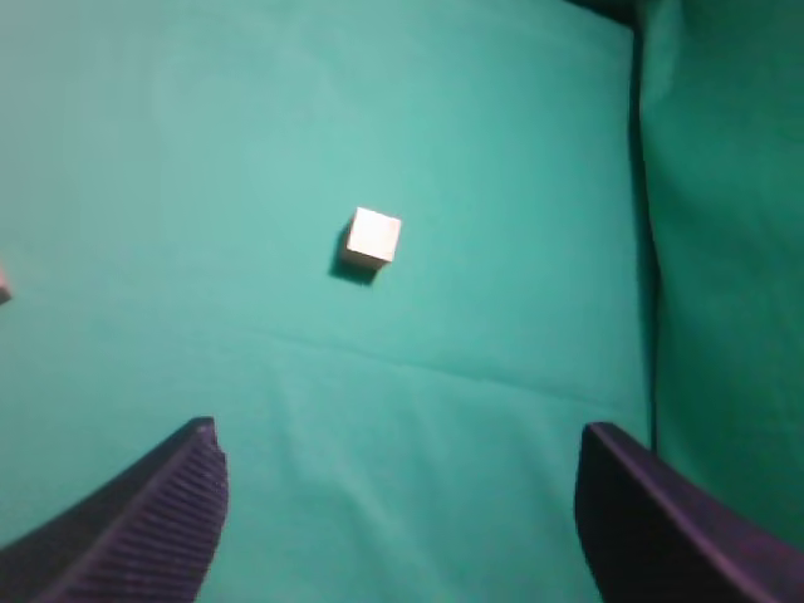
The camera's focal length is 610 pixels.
To fit around the block seen at (369, 248), the fingers should spread 0.03m.
The camera depth at the block seen at (369, 248) is 0.40m.
